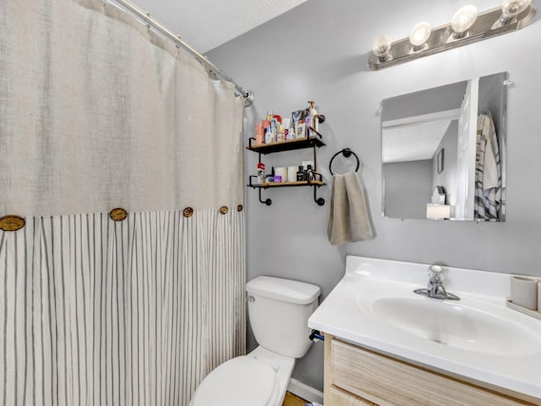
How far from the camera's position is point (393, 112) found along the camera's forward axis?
98cm

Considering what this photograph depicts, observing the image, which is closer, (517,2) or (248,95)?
(517,2)

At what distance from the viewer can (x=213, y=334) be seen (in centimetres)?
119

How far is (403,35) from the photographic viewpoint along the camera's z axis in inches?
37.6

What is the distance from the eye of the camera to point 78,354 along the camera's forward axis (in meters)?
0.73

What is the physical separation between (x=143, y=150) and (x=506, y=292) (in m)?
1.50

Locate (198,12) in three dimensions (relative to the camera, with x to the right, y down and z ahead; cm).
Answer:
(-42, -112, 128)

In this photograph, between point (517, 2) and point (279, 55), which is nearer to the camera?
point (517, 2)

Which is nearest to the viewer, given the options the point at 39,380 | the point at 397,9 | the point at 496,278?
the point at 39,380

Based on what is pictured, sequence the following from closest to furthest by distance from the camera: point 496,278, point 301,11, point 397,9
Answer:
point 496,278, point 397,9, point 301,11

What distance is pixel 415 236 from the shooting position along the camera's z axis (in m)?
0.95

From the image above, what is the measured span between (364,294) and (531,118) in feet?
2.96

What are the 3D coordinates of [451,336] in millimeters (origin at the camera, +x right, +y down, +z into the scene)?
(687, 505, 775)

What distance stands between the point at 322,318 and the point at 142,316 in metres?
0.71

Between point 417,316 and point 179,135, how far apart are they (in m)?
1.29

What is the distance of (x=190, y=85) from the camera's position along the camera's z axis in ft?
3.45

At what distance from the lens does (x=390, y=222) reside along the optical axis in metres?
1.00

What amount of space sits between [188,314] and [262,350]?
0.50m

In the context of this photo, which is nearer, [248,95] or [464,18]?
[464,18]

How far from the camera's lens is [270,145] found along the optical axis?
3.95ft

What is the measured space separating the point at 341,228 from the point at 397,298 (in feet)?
1.19

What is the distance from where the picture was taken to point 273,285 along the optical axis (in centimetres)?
120

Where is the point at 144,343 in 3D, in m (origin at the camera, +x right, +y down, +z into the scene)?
(-0.51, 0.57, 0.89)
